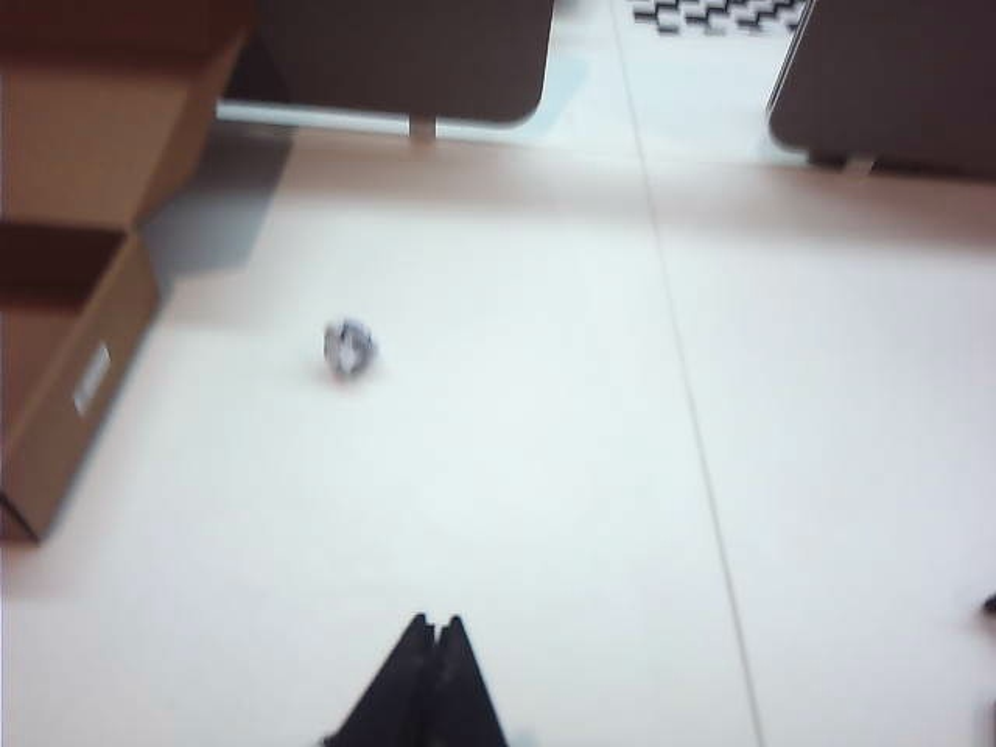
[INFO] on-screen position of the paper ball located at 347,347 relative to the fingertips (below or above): above
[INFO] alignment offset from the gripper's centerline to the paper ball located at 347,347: 96 mm left, 134 mm down
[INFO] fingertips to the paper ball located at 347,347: 356 mm
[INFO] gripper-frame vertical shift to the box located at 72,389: 120 mm down
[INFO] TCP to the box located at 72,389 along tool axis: 244 mm
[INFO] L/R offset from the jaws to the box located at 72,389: 223 mm left
